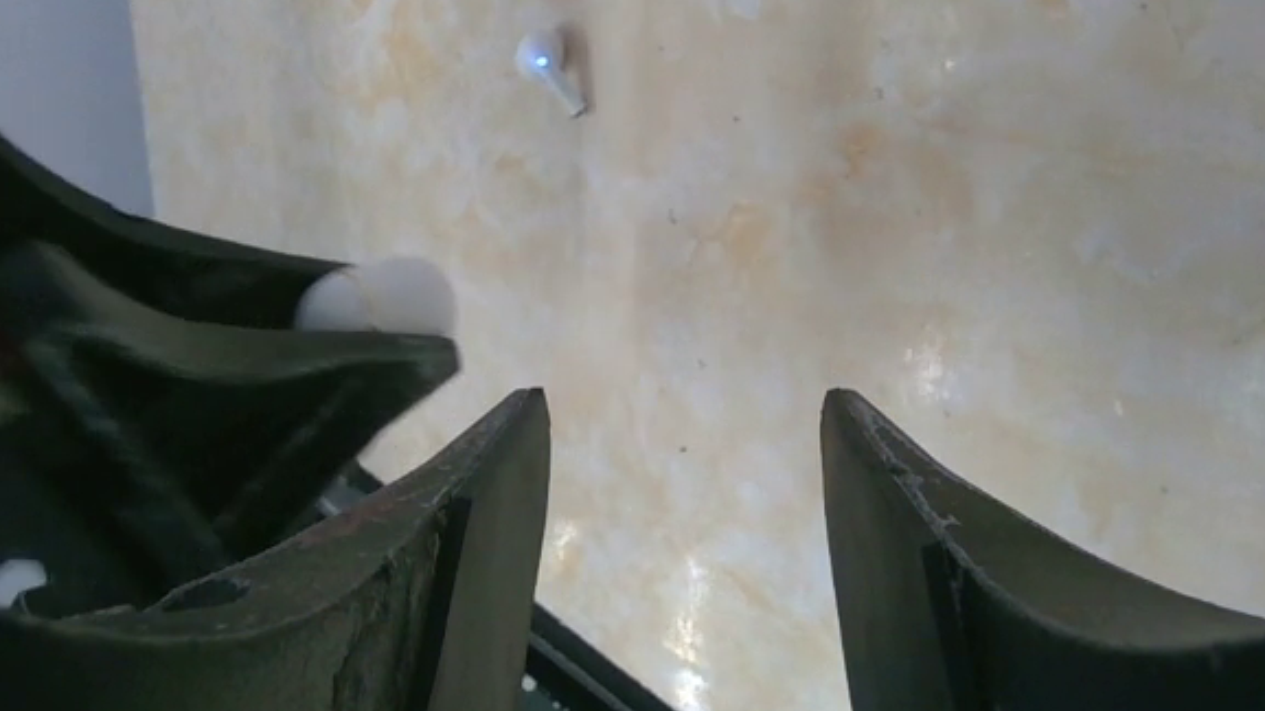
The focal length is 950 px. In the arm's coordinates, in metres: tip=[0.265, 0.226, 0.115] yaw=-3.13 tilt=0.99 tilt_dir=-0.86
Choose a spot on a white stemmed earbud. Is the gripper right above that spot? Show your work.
White stemmed earbud: at (538, 51)
Where the gripper would land: (1000, 311)
Offset right in the image ≈ -0.156 m
Offset up in the image ≈ 0.064 m
Image right, in the arm's axes = (cos(yaw), sin(yaw)) = (cos(-3.13), sin(-3.13)) = (-1.000, -0.012)
Image up, in the arm's axes = (-sin(yaw), cos(yaw)) = (0.012, -1.000)
Move = offset right * image right + offset up * image up = -0.156 * (-1.000, -0.012) + 0.064 * (0.012, -1.000) = (0.157, -0.062) m
Goal = tip + move = (0.265, 0.226) + (0.157, -0.062) = (0.422, 0.164) m
Length of the move = sqrt(0.157^2 + (-0.062)^2) = 0.169 m
Lined up (within 0.02 m)? 0.169 >= 0.02, so no
